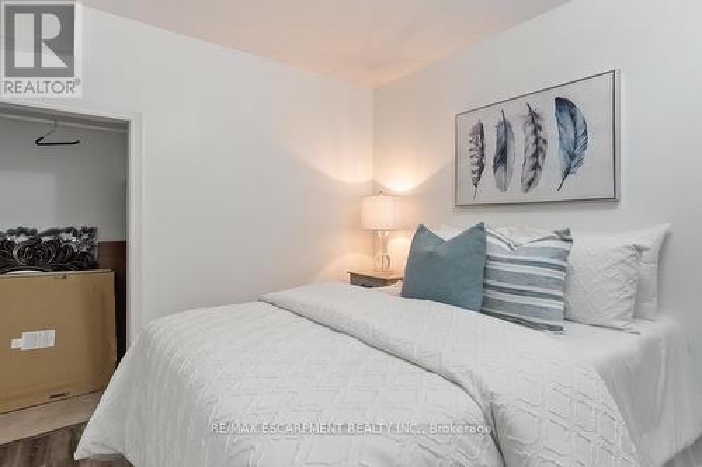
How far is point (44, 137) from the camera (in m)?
2.838
